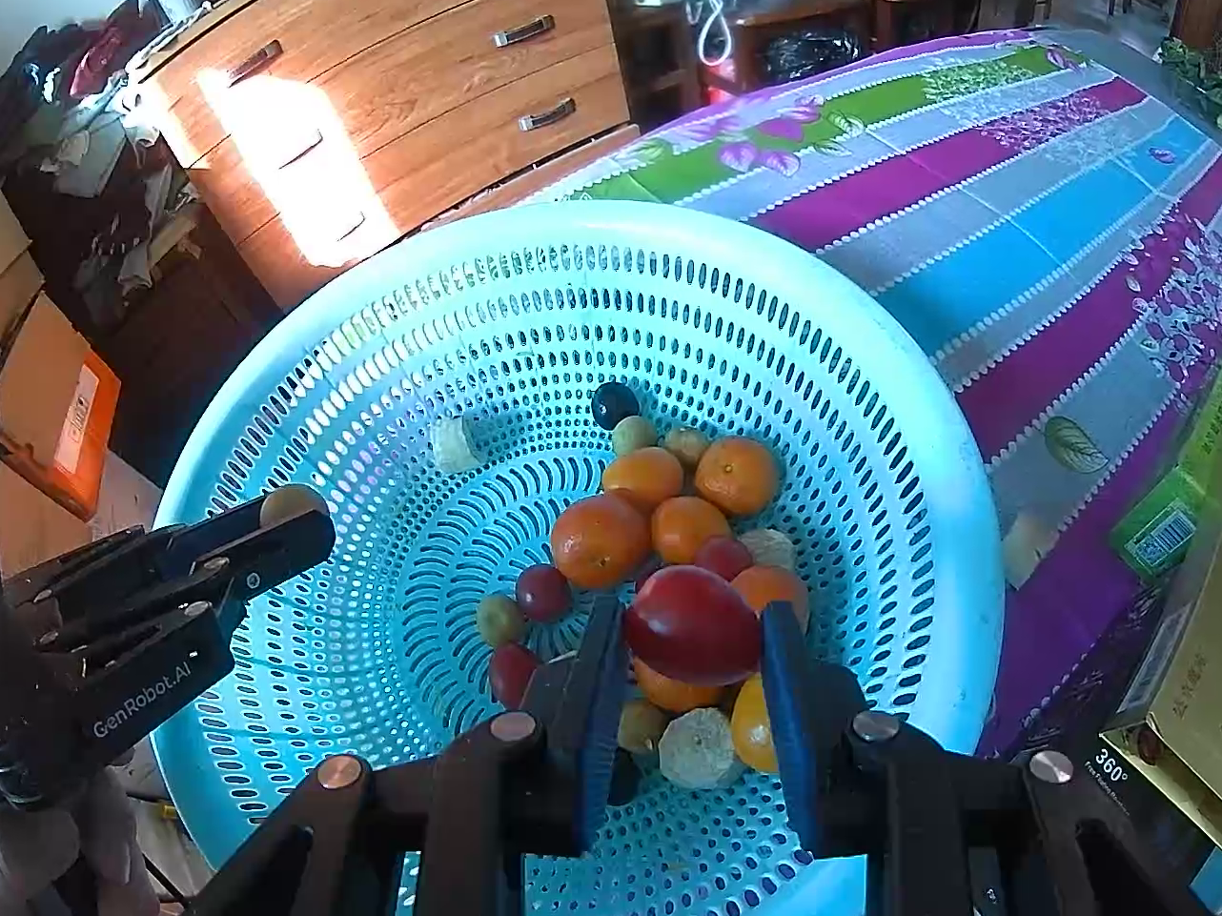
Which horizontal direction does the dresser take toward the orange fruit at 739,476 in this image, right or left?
Right.
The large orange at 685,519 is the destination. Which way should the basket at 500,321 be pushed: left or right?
Right.
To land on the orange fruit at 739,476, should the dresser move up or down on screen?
Down.
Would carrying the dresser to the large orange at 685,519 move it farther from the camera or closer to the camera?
Closer.
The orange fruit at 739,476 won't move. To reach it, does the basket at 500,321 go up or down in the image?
Down.
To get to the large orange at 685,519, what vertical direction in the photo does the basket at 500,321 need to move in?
Down.
